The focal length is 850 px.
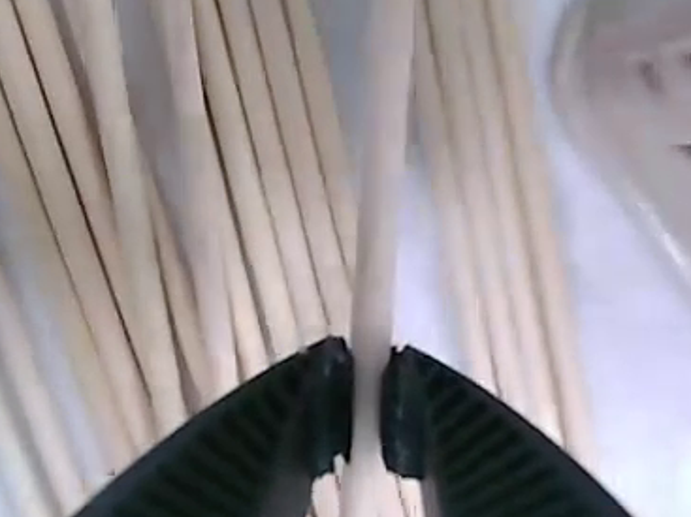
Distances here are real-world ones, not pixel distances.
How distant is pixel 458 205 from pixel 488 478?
9.5 cm

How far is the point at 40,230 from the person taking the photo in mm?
169

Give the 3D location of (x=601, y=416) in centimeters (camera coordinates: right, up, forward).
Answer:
(5.8, -3.6, 19.5)

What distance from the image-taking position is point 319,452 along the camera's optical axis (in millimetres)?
124

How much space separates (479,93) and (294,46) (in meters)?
0.042

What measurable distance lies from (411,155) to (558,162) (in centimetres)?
3.3

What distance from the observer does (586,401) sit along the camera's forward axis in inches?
7.59

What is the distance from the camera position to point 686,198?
0.176 m

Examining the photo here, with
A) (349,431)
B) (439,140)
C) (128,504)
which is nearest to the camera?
(128,504)

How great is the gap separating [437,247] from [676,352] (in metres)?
0.062

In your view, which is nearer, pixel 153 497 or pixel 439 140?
pixel 153 497

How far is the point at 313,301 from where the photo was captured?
0.182 metres

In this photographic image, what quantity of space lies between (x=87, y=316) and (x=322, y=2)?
0.080 m

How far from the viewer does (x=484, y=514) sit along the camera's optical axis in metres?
0.096

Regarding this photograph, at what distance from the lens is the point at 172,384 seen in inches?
7.09

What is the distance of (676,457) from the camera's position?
0.200 metres

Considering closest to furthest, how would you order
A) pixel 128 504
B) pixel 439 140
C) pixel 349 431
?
pixel 128 504 → pixel 349 431 → pixel 439 140

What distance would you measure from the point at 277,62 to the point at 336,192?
0.096 feet

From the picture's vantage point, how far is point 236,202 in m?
0.173

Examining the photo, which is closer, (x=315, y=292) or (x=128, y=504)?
(x=128, y=504)

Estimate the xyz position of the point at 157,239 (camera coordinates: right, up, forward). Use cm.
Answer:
(-3.8, 0.4, 17.3)

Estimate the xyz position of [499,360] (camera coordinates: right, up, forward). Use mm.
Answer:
(35, -23, 192)
